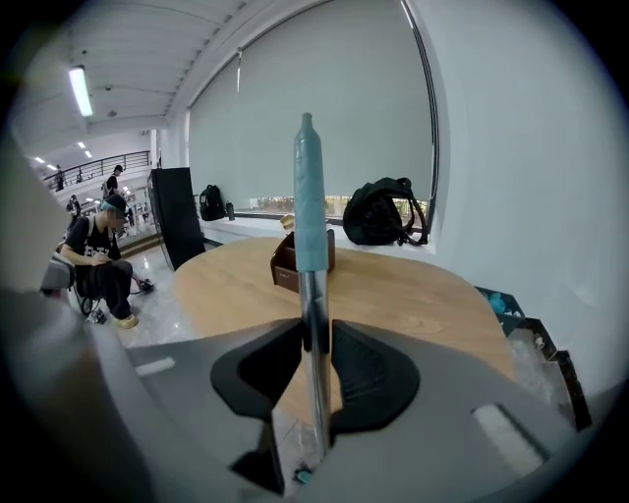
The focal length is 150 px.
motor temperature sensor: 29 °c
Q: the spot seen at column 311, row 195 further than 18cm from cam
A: no
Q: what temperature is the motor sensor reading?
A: the motor temperature sensor reads 29 °c.
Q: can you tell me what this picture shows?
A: a fisheye view of a gripper in front of a rounded wooden table by a window with a pulled-down blind, with black bags on the ledge and a person in dark clothes sitting off to the left.
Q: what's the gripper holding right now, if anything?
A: a metal rod-like tool with a teal end
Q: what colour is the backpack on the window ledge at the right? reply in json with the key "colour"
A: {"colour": "black"}
